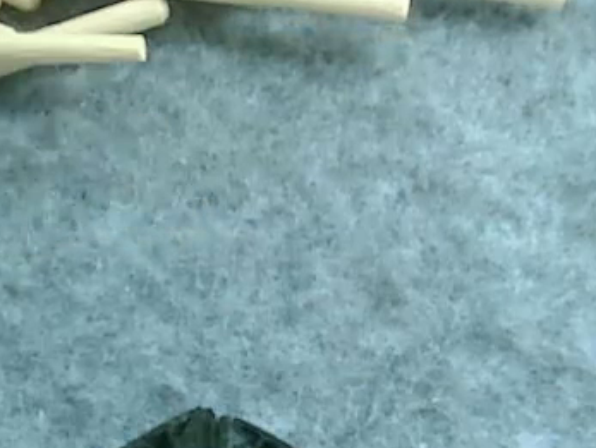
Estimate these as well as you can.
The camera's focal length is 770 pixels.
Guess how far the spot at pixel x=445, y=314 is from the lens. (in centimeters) It's about 14.0 centimeters away.
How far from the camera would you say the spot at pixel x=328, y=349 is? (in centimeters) Somewhere near 13.8 centimeters.
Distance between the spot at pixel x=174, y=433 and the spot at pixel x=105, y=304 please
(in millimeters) It comes to 36 millimeters.
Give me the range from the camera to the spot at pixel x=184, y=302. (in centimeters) 14.0 centimeters or so.
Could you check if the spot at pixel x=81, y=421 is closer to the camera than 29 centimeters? Yes.
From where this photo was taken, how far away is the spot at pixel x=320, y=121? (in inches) It's 5.8 inches away.
